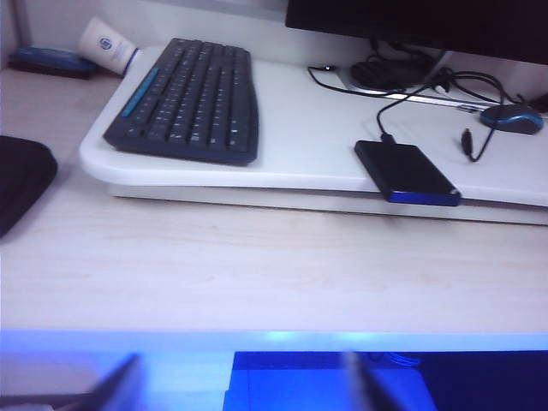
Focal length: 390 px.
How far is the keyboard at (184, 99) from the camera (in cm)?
49.1
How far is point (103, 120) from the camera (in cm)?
44.1
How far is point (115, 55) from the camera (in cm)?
73.3
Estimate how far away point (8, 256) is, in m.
0.33
